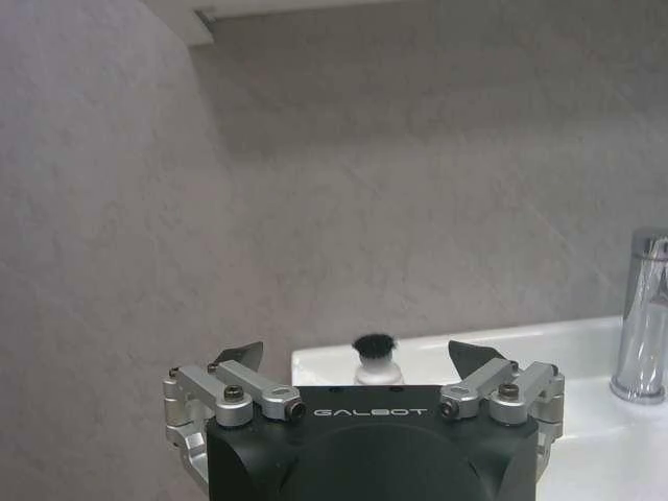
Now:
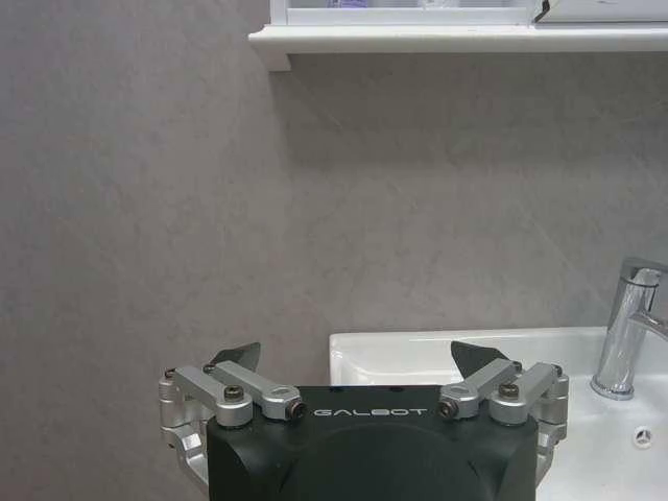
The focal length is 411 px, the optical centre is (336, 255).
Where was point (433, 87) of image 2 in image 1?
[385, 47]
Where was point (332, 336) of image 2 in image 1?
[295, 353]
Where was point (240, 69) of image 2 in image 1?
[156, 46]
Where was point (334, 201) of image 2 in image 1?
[282, 194]
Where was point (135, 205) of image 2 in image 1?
[50, 217]
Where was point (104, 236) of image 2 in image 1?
[18, 256]
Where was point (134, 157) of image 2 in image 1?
[43, 160]
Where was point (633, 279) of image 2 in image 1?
[648, 253]
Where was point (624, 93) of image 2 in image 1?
[614, 35]
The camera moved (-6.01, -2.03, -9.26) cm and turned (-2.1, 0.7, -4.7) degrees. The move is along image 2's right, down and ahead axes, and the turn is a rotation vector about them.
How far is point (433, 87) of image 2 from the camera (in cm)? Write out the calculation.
Same point in image 1: (385, 47)
Lens distortion: small
Without the rotation = (385, 47) rotated by (2.1, -0.7, 4.7) degrees = (399, 33)
Parallax in y = 33 − 87 = -54 px
Pixels from centre = 33 − 255 = -222 px
Depth = (focal length × move down − pixels from centre × move ahead) / parallax = (411 × (-2.03) − (-222) × (-9.26)) / (-54) = (-834.33 − 2055.72) / (-54) = -2890.05 / (-54) = 53.5 cm
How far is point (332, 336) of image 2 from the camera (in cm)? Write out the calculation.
Same point in image 1: (295, 353)
Lens distortion: small
Without the rotation = (295, 353) rotated by (2.1, -0.7, 4.7) degrees = (283, 333)
Parallax in x = 283 − 332 = -49 px
Pixels from centre = 283 − 336 = -53 px
Depth = (focal length × move right − pixels from centre × move ahead) / parallax = (411 × (-6.01) − (-53) × (-9.26)) / (-49) = (-2470.11 − 490.78) / (-49) = -2960.89 / (-49) = 60.4 cm
